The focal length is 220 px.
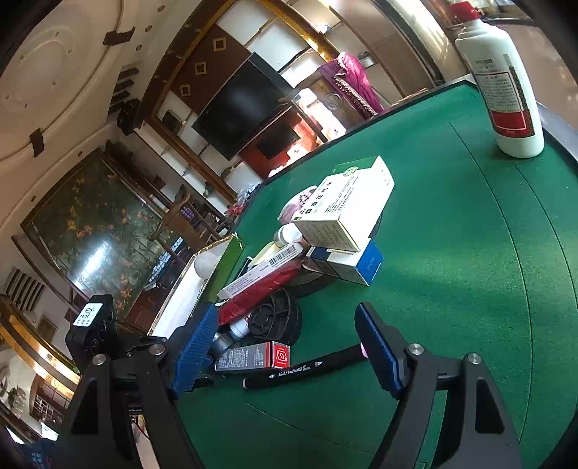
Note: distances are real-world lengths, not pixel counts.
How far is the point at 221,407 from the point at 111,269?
3.277 meters

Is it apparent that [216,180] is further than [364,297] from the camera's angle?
Yes

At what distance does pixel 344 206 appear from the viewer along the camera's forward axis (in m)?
0.180

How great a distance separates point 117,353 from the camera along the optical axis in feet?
0.613

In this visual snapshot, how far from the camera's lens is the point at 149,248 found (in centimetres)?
292.7

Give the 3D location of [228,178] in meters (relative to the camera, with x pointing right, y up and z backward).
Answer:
(-0.810, 0.943, -2.965)

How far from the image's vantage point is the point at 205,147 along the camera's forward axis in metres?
2.639

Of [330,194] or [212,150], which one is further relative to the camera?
[212,150]

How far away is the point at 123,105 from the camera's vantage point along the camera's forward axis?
7.179 feet

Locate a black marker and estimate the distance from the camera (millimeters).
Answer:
[307, 367], 170 millimeters

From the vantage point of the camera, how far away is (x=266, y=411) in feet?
0.564

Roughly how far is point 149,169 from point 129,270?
1.714 meters

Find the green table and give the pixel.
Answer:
(469, 271)

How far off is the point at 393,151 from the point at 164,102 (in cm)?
315.1

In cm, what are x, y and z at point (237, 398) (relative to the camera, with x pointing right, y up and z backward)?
(-5.5, -17.6, -20.7)

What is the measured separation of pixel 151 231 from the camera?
301.2cm

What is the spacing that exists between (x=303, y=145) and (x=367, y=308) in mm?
2475

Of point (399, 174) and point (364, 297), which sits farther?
point (399, 174)

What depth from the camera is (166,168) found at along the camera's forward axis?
3012 mm
